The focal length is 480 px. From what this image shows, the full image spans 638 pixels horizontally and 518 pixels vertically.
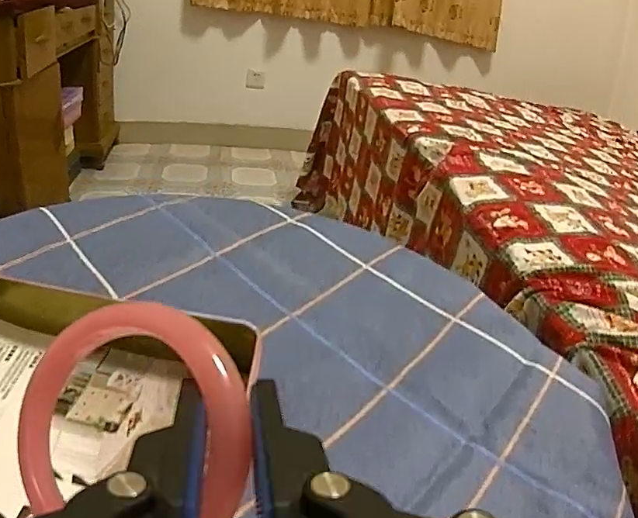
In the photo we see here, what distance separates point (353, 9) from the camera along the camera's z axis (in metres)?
1.980

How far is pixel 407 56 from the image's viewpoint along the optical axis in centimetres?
221.2

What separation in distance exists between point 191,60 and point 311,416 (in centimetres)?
213.8

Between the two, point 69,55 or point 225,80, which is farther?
point 225,80

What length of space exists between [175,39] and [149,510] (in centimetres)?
227.5

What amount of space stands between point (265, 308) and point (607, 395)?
1.001 feet

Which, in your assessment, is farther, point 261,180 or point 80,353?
point 261,180

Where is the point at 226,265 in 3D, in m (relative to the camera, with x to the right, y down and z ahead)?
(-0.074, 0.005, 0.378)

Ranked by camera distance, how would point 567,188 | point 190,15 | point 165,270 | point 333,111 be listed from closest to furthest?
point 165,270 < point 567,188 < point 333,111 < point 190,15

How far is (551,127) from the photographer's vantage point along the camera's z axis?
4.032ft

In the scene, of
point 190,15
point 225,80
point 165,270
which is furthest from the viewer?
point 225,80

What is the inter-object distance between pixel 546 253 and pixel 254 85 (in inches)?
76.41

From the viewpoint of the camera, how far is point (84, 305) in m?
0.259

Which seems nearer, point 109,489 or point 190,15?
point 109,489

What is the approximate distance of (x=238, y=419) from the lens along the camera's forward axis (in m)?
0.104

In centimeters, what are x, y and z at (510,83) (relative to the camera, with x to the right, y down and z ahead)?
(108.5, -94.5, 234.5)

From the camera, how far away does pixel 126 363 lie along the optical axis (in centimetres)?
27.2

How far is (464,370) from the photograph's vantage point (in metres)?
0.318

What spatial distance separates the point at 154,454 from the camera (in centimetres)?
8.0

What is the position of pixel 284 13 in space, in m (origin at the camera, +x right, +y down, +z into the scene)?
(-0.111, -1.097, 1.930)

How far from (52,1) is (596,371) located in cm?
142.7

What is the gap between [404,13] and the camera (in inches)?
77.27

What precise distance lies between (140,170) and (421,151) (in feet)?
4.888
